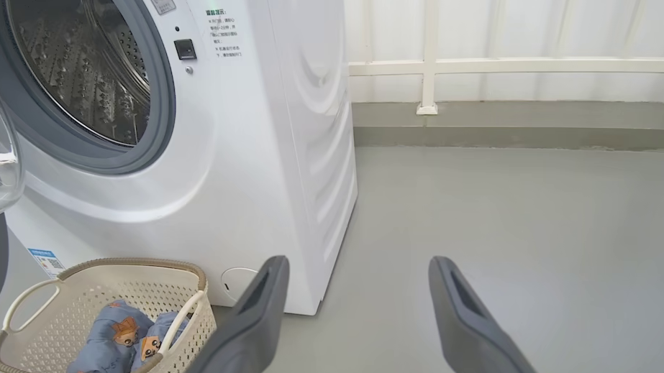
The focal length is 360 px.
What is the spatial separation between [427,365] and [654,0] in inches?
44.92

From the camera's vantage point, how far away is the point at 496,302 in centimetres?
60.7

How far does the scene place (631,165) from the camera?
3.075 ft

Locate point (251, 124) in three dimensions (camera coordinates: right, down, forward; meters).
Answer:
(-0.094, -0.072, 0.429)

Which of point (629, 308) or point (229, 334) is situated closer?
point (229, 334)

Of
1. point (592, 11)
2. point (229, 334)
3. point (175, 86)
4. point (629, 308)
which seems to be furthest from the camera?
point (592, 11)

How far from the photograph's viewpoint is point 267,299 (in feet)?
0.274

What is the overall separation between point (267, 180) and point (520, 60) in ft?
3.156

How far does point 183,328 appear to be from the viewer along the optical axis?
526 millimetres

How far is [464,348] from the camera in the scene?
0.254 ft

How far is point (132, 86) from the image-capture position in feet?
2.025

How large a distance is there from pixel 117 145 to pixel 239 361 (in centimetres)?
61.1

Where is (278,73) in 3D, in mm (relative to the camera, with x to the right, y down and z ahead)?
(-62, -131, 429)

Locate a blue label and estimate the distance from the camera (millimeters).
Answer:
(46, 259), 697 millimeters

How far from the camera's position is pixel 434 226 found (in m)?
0.814

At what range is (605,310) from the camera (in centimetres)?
56.3

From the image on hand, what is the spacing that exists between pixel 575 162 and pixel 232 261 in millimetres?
972

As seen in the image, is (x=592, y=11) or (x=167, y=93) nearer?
(x=167, y=93)
